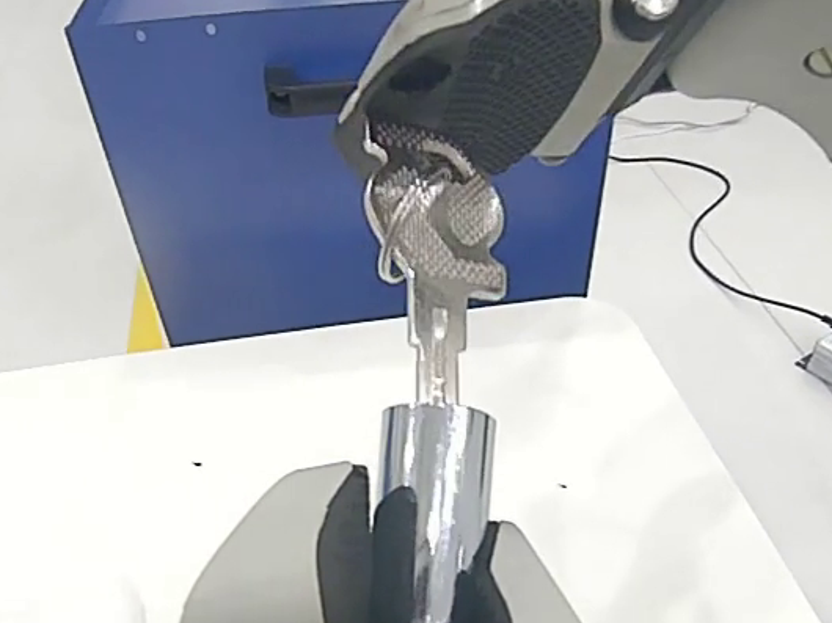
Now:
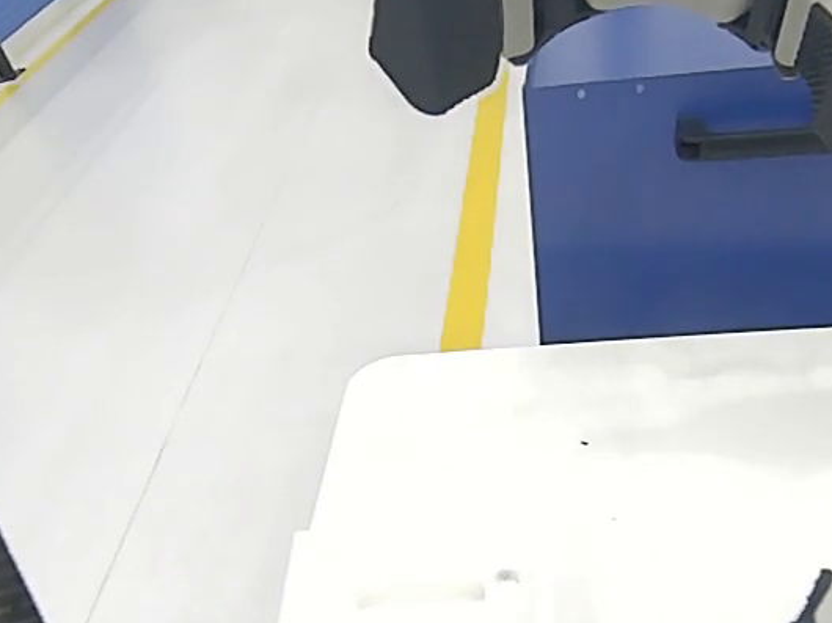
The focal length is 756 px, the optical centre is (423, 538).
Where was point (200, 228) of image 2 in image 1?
out of view
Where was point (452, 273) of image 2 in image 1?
[136, 293]
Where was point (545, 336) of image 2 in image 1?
[171, 340]
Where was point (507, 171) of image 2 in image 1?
hidden
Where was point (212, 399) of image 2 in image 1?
out of view
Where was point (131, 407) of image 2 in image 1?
out of view
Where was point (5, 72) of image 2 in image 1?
out of view
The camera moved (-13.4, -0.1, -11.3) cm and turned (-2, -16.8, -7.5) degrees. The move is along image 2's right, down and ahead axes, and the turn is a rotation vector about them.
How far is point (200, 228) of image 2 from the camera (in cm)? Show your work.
Match in image 1: out of view, so can't triangulate
Estimated depth ≈ 232.1 cm
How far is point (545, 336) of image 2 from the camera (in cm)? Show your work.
Match in image 1: (171, 340)
Lens distortion: small
With the camera's turn undone = (171, 340) rotated by (2, 16.8, 7.5) degrees = (428, 305)
Disparity in x = 428 − 545 = -117 px
Pixels from centre = 428 − 423 = 5 px
Depth = (focal length × move right − pixels from centre × move ahead) / disparity = (756 × (-13.4) − 5 × (-11.3)) / (-117) = (-10130.4 − (-56.5)) / (-117) = -10073.9 / (-117) = 86.1 cm
